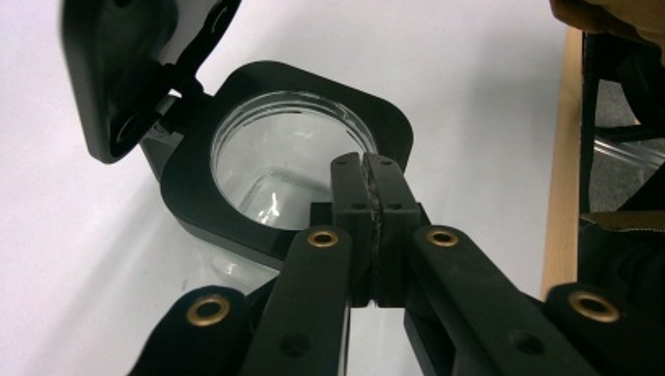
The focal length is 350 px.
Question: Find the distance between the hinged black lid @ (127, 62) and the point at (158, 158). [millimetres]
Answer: approx. 68 millimetres

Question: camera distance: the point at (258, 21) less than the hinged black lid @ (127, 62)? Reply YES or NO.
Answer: NO

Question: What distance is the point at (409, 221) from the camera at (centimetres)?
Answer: approx. 8.1 centimetres

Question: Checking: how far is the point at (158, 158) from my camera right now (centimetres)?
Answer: approx. 14.8 centimetres

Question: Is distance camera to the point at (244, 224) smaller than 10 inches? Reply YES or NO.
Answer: YES

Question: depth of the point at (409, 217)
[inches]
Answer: approx. 3.2 inches

